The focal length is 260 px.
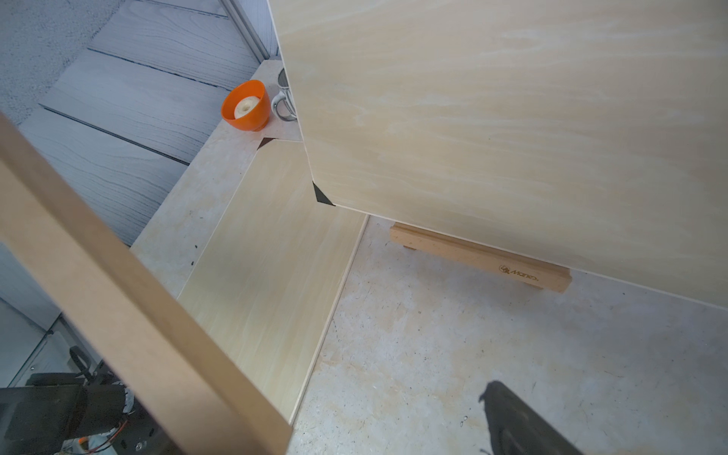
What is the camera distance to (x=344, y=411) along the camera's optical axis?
1.014 feet

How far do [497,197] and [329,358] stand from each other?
0.878ft

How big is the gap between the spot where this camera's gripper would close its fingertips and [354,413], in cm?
25.3

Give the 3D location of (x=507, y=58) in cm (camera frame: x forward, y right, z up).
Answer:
(16.5, 9.6, 11.1)

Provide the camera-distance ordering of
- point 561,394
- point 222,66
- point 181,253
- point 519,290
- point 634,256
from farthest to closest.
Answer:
1. point 222,66
2. point 181,253
3. point 519,290
4. point 561,394
5. point 634,256

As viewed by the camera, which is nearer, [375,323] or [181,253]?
[375,323]

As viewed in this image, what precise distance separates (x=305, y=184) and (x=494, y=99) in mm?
340

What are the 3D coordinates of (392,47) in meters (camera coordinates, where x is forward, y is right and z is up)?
(0.191, 0.025, 0.136)

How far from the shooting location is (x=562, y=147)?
185 millimetres

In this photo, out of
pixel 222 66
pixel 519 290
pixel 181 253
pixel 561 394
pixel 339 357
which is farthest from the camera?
pixel 222 66

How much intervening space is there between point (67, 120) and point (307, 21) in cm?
60.2

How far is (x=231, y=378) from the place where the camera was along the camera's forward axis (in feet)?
0.241

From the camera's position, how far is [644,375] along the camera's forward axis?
24.0 cm

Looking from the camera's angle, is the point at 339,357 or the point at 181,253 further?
the point at 181,253

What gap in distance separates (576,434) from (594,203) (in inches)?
8.03

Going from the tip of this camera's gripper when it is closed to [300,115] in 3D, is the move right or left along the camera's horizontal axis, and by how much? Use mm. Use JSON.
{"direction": "left", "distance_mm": 65}

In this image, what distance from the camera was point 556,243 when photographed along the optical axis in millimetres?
243

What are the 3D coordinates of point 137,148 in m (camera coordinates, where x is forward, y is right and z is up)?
(0.576, -0.504, 0.199)

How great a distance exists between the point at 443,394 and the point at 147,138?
758 mm

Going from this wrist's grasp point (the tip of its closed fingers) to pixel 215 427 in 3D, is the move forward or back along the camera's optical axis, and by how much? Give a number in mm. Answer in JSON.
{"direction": "back", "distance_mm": 29}

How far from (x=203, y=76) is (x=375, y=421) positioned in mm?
775

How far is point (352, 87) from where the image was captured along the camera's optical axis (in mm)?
228

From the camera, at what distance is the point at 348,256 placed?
38.2cm

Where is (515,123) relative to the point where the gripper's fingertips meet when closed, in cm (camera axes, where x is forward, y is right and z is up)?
(9.4, 11.6, 13.2)

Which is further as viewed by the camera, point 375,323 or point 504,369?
point 375,323

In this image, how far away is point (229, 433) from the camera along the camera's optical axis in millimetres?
66

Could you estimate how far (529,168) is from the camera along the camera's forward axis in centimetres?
20.6
